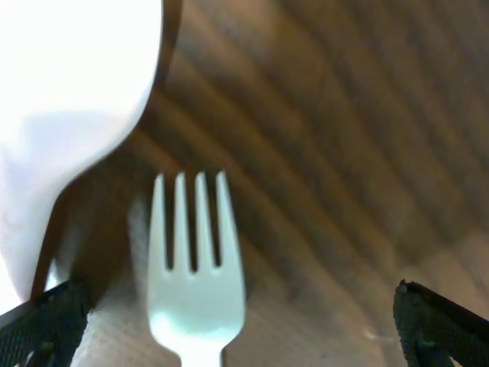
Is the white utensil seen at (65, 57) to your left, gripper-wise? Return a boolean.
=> true
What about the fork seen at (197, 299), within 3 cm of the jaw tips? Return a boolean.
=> true
